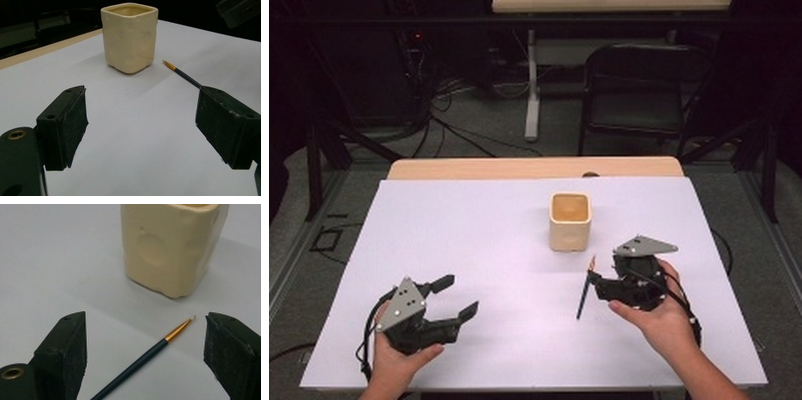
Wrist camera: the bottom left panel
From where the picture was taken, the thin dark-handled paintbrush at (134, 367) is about 20.8cm away.
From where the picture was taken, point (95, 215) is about 35.0cm away.
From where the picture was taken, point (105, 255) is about 29.9cm away.
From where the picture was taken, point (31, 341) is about 22.9cm away.
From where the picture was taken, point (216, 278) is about 27.4cm away.
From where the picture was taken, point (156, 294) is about 26.1cm away.
